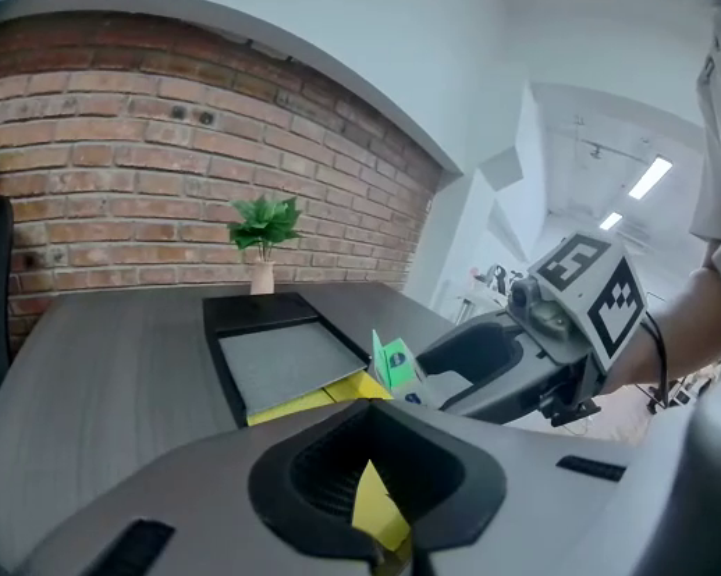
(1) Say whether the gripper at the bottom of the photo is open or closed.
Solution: Partly open
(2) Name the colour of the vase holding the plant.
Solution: The vase is pale pink.
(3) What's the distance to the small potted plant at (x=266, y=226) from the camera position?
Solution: around 35.6 centimeters
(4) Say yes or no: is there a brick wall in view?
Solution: Yes, there is.
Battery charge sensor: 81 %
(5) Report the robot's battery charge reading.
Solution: The battery charge is 81 %.
